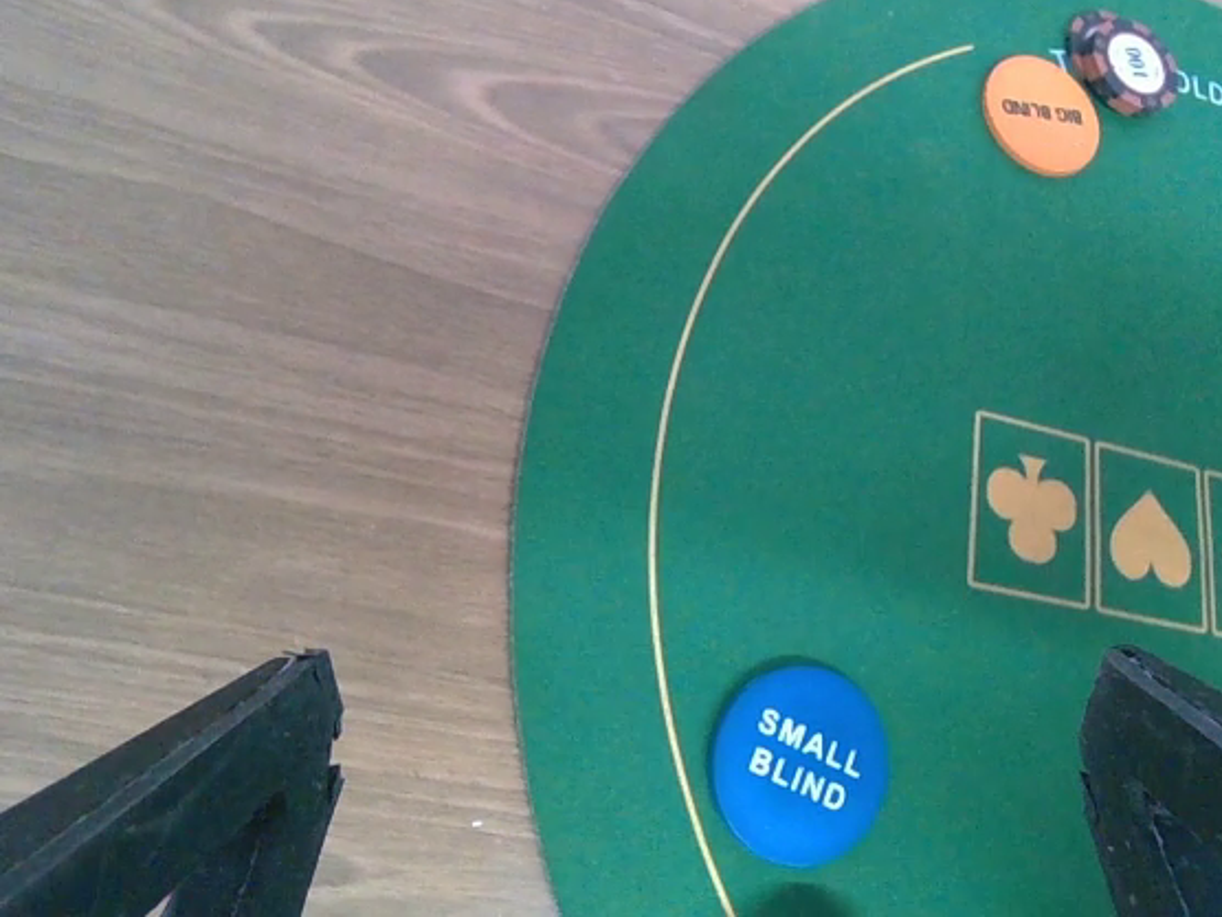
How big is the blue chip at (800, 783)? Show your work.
Actual size: about 4.8 cm
Edges: (800, 667), (800, 867)
Apparent size = 867 - 667 = 200 px
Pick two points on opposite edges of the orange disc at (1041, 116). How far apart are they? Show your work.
Actual size: about 4.9 cm
Edges: (994, 69), (1089, 164)
Apparent size = sqrt((1089 - 994)^2 + (164 - 69)^2) = 134 px
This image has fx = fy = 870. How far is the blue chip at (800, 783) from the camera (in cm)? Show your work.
Distance from the camera = focal length * actual size / apparent size = 870 * 4.8 / 200 = 20.9 cm
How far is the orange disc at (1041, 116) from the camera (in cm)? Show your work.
Distance from the camera = focal length * actual size / apparent size = 870 * 4.9 / 134 = 31.8 cm
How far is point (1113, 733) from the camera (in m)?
0.089
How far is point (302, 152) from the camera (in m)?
0.234
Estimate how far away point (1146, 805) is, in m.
0.082
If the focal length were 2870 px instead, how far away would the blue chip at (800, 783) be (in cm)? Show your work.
Distance from the camera = focal length * actual size / apparent size = 2870 * 4.8 / 200 = 68.9 cm
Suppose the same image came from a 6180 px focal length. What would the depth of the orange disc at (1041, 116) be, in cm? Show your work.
Distance from the camera = focal length * actual size / apparent size = 6180 * 4.9 / 134 = 226.0 cm
